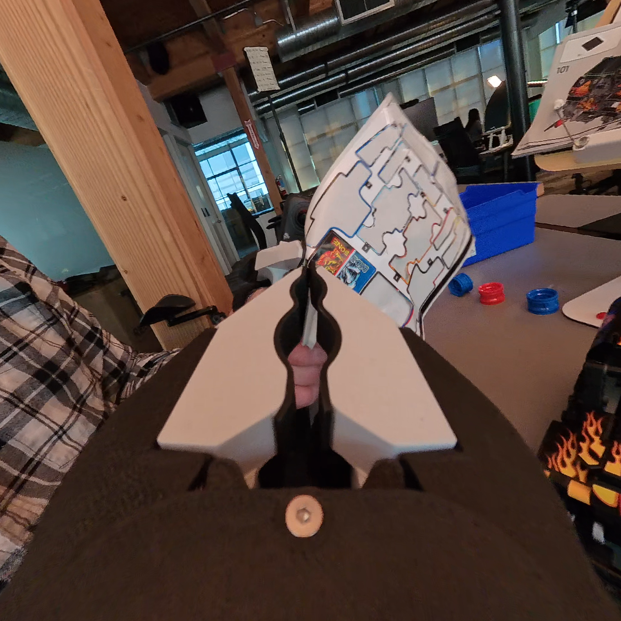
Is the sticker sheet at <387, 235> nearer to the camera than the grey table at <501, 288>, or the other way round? the sticker sheet
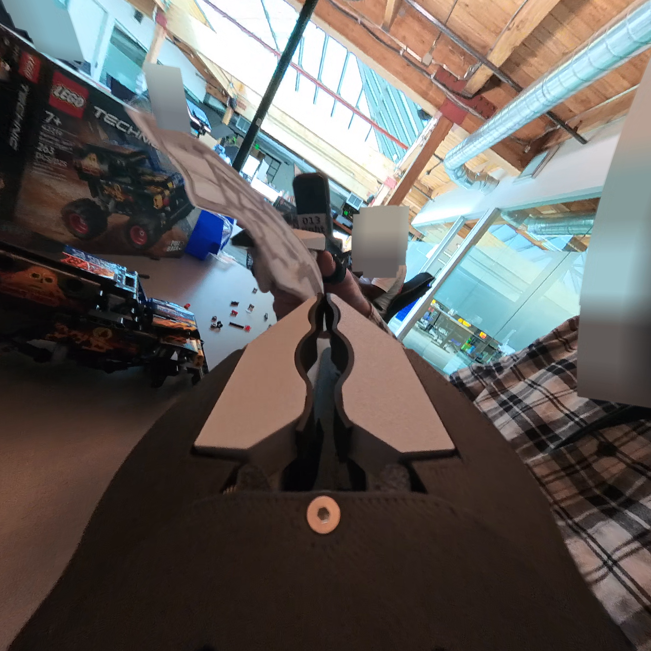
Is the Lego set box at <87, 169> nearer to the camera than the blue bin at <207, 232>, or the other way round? the Lego set box
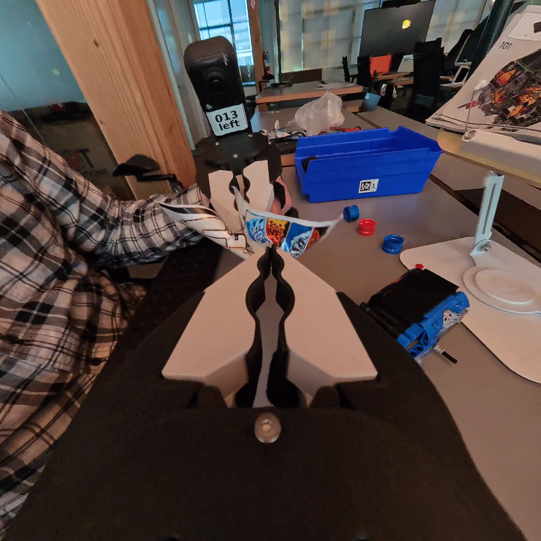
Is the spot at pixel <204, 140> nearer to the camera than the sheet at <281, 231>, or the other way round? the sheet at <281, 231>
